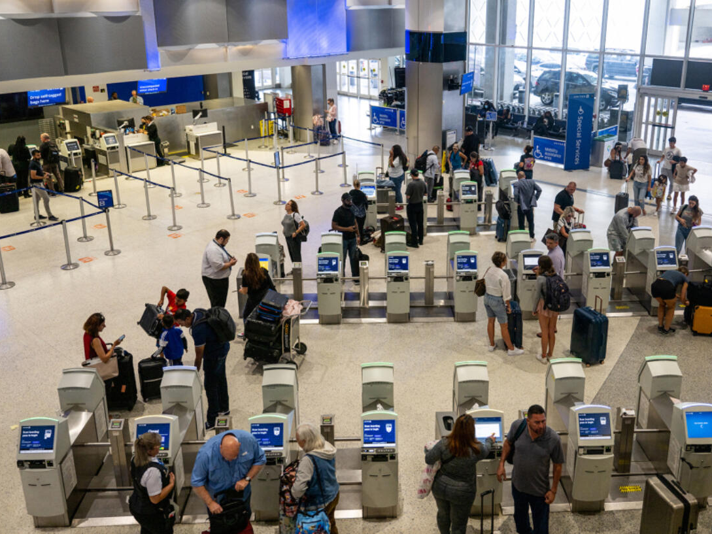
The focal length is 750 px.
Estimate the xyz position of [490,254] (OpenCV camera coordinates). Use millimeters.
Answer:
(2481, -229, 13749)

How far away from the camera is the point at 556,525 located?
22.2 feet

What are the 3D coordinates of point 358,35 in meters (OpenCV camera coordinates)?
(0.08, -6.95, 22.45)

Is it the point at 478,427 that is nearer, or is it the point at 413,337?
the point at 478,427

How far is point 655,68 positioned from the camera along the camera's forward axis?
20.8 m

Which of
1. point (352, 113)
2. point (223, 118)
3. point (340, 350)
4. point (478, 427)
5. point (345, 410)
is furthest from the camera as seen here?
point (352, 113)

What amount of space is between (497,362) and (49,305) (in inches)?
280

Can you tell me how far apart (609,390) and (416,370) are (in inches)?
94.3

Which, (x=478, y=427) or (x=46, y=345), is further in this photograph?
(x=46, y=345)

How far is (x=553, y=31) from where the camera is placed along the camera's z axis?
77.1ft

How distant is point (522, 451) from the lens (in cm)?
600

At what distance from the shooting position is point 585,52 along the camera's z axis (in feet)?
74.1

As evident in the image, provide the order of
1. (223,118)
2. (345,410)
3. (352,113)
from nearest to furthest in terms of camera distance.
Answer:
(345,410)
(223,118)
(352,113)

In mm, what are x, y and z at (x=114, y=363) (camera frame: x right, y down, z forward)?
(-2766, 1106, 8593)

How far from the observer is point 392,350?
10.2 meters

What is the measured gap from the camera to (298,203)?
17.0 metres

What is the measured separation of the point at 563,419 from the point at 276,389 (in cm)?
276

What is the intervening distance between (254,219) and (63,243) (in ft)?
12.6

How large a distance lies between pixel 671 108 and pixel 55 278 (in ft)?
54.7

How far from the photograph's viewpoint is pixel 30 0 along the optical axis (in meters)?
15.6

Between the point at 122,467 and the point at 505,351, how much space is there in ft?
17.2

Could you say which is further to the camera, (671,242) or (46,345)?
(671,242)

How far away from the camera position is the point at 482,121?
2382 centimetres
